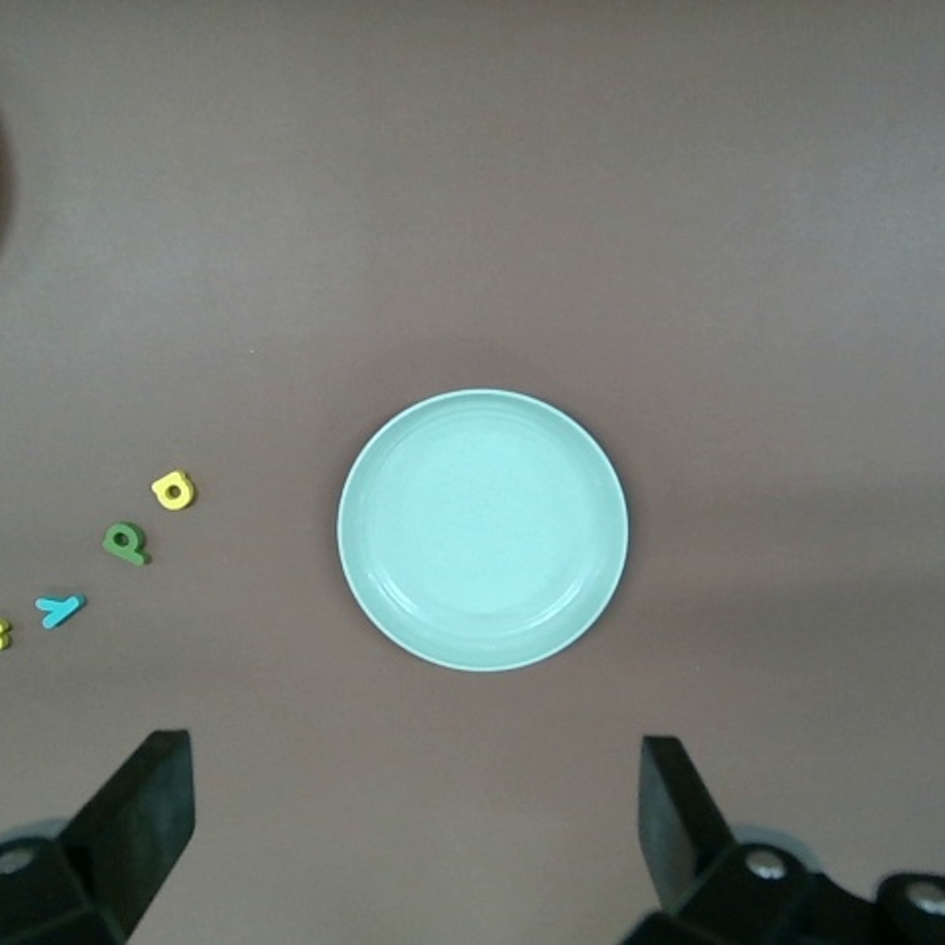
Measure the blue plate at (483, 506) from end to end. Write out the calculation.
True size ~ 19.8 cm
Endpoints: (339, 530), (627, 530)
Size in pixels = 627 - 339 = 288 px
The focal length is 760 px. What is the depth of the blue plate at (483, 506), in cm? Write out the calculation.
Distance = focal length * true size / size in pixels = 760 * 19.8 / 288 = 52.2 cm
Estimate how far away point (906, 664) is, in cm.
55.2
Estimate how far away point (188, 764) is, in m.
0.150
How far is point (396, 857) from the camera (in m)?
0.594
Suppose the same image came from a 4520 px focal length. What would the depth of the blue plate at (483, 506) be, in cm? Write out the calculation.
Distance = focal length * true size / size in pixels = 4520 * 19.8 / 288 = 310.8 cm
